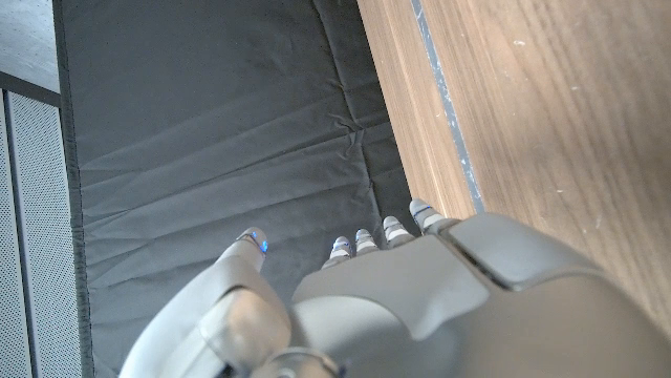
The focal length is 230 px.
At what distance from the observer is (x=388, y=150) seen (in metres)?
0.543

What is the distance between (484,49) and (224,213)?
1.849 feet

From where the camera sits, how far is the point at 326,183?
0.551 meters

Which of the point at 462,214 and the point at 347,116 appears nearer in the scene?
the point at 462,214

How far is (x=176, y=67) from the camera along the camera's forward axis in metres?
0.631

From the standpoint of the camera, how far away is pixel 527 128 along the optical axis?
150 mm

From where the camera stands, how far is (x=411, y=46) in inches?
11.58

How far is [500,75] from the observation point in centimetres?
16.1

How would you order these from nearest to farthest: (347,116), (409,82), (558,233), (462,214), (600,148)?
(600,148)
(558,233)
(462,214)
(409,82)
(347,116)

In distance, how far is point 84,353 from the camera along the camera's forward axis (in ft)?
1.877

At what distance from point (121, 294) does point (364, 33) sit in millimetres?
847

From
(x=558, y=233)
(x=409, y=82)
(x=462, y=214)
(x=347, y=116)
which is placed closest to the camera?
(x=558, y=233)

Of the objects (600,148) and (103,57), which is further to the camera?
(103,57)

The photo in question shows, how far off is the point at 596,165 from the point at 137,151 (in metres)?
0.820

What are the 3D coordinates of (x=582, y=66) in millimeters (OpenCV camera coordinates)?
(119, -55, 110)

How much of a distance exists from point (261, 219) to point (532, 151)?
20.10 inches

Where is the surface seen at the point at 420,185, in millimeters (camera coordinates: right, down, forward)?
(156, -15, 402)

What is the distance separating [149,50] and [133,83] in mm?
94

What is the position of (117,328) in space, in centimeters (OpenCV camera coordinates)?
(-51.9, 29.8, 56.9)

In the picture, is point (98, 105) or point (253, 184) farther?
point (98, 105)

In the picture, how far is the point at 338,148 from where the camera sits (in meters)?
0.557

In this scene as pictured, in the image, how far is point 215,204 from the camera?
0.576m

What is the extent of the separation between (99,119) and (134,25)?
26.3 centimetres
